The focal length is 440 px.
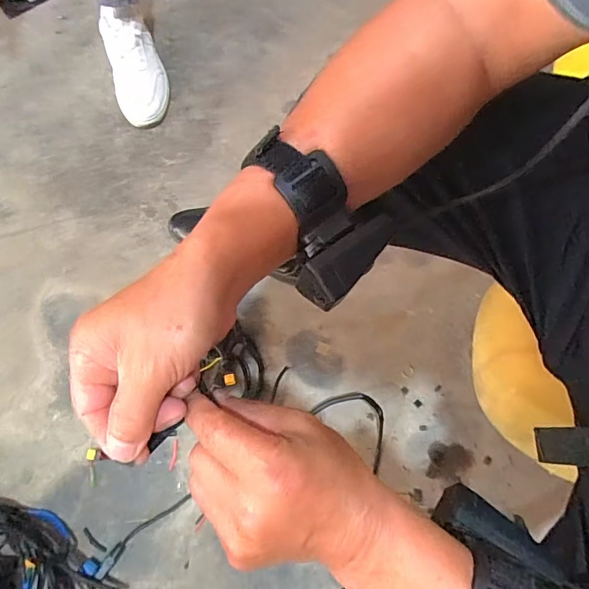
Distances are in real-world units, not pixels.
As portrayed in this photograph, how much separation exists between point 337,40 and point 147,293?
923 mm

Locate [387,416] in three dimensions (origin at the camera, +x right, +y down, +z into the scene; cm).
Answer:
(15.2, 20.6, 75.0)

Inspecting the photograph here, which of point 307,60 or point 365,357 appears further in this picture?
point 307,60

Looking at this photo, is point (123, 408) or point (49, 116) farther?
point (49, 116)

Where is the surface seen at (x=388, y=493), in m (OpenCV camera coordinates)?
(0.052, 0.113, 0.253)

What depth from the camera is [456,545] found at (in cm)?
24.8

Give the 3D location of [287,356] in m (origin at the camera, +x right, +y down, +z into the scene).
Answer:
(-0.015, 0.108, 0.755)

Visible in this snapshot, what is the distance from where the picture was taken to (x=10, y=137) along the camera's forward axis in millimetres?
798

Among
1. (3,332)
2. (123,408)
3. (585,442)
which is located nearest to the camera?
(123,408)

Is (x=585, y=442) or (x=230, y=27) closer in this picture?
(x=585, y=442)

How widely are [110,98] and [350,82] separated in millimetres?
751

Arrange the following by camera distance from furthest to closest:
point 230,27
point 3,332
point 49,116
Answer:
point 230,27 > point 49,116 > point 3,332

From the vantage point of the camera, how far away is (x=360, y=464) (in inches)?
10.07

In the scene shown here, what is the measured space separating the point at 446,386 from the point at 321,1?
0.840 meters

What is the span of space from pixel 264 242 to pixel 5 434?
2.135ft

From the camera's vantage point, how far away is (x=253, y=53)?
913 mm

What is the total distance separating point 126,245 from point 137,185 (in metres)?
0.121

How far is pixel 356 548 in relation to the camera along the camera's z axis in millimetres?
236

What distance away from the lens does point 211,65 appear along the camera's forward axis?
898 millimetres

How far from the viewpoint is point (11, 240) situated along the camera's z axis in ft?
2.407

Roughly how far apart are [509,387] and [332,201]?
395 mm

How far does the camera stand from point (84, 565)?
59.6 cm

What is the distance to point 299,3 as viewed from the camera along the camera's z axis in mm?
953
